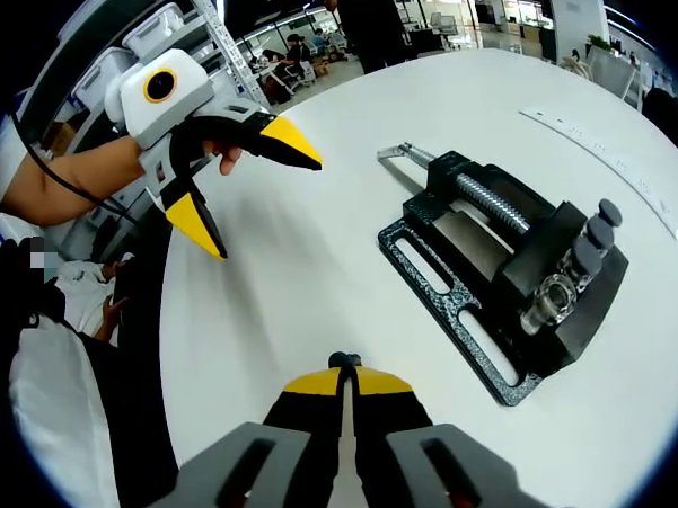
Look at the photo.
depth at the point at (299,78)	3330 mm
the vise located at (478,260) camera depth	120 mm
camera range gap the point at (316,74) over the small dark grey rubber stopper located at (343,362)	3540 mm
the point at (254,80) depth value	743 mm
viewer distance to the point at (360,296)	163 mm
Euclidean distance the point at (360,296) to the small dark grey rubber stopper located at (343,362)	50 mm
